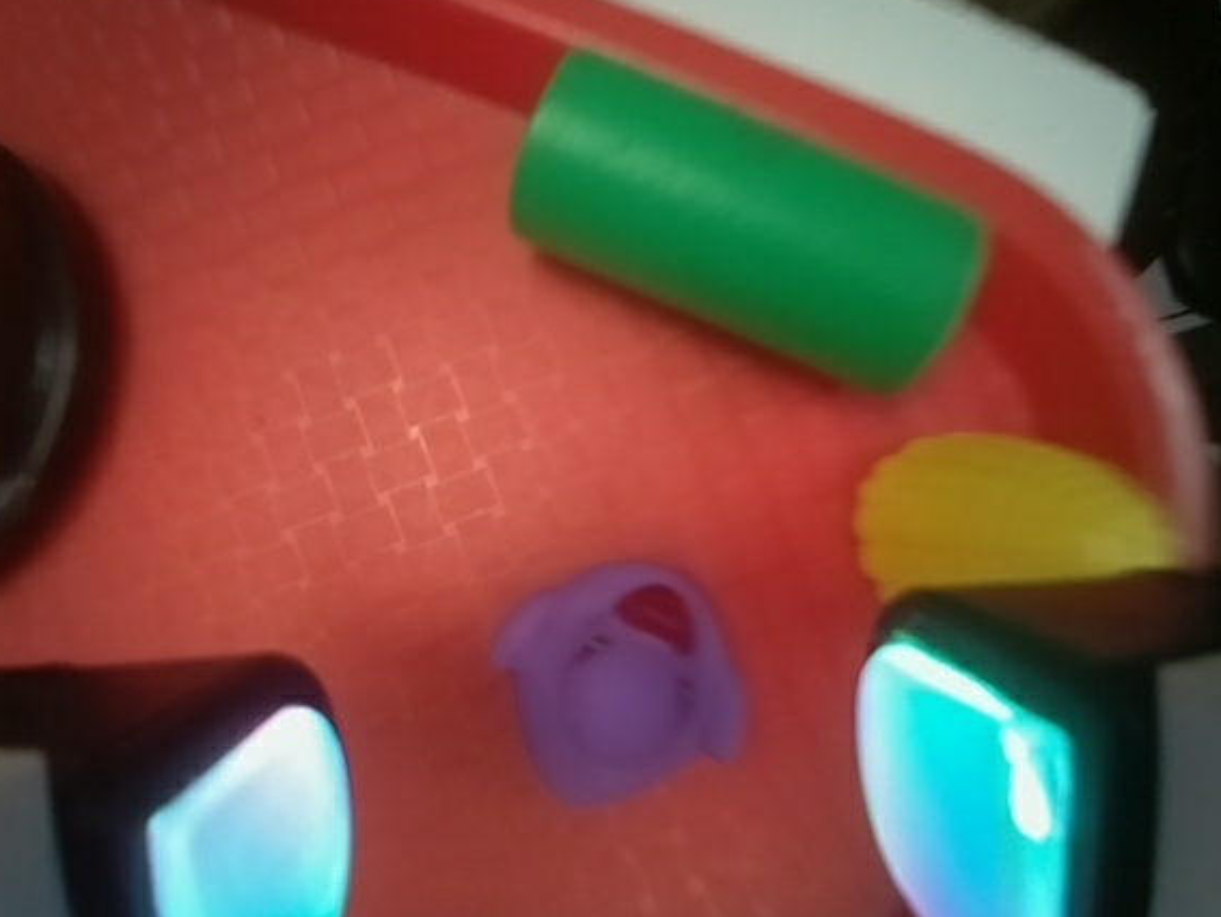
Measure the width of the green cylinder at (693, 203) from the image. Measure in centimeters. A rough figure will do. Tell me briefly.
Around 3 cm across.
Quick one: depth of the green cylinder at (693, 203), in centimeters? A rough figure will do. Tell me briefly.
The green cylinder at (693, 203) sits about 9 cm away.
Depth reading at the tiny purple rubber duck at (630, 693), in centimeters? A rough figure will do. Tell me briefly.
The camera is 9 cm from the tiny purple rubber duck at (630, 693).
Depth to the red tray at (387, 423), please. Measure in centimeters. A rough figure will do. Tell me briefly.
12 cm, roughly.
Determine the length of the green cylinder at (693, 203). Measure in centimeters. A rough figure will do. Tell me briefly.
Roughly 6 cm at its longest.
